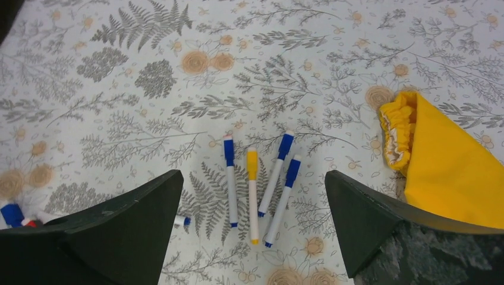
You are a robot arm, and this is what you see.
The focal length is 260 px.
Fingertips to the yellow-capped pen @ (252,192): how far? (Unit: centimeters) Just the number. 15.9
